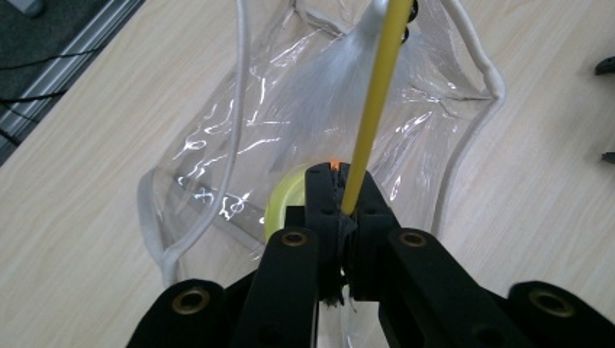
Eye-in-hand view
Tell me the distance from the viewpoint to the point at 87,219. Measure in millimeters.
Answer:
325
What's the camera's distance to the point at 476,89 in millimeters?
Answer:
332
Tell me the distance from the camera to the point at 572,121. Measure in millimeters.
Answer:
337
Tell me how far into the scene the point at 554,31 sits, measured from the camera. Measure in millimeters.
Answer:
351
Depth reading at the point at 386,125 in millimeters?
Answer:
335
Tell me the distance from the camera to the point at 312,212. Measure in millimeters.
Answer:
91
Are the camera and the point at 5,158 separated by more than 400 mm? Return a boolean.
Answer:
true
